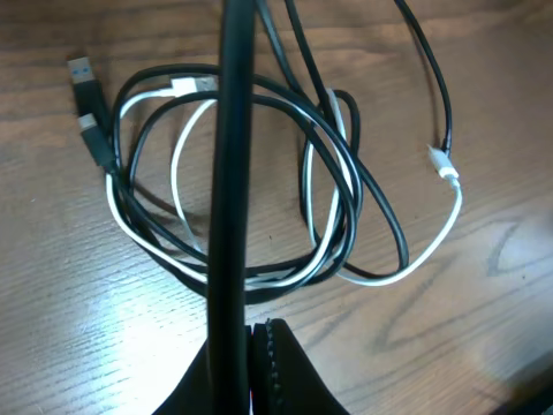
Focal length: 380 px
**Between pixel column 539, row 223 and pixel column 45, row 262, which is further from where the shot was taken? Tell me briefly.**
Farther: pixel column 539, row 223

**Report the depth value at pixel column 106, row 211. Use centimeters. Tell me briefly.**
That's 21.8 centimeters.

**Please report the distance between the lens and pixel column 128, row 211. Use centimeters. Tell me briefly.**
Around 21.4 centimeters.

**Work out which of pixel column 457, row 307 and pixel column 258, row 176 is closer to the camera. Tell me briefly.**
Pixel column 258, row 176 is nearer.

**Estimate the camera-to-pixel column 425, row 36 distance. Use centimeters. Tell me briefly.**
Maybe 29.8 centimeters.

